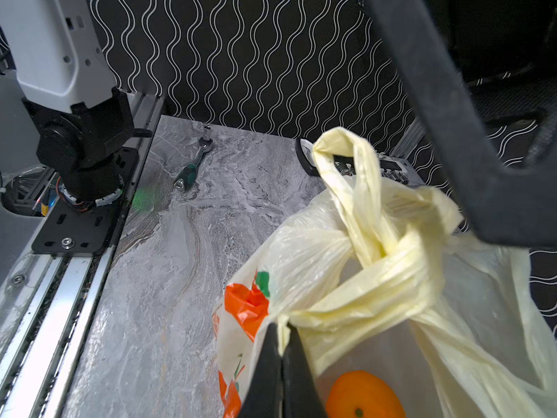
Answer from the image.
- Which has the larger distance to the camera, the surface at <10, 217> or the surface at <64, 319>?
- The surface at <10, 217>
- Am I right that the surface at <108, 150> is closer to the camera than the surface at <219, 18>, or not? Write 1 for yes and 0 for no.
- 1
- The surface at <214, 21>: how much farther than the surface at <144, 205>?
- Around 4 inches
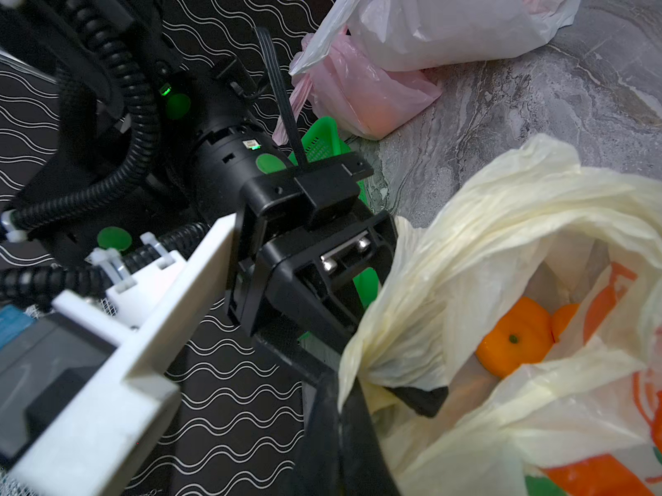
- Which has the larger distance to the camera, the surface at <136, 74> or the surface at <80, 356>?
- The surface at <136, 74>
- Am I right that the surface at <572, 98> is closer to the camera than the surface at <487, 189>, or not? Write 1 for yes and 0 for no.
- 0
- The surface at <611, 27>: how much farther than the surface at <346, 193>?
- Around 6 inches
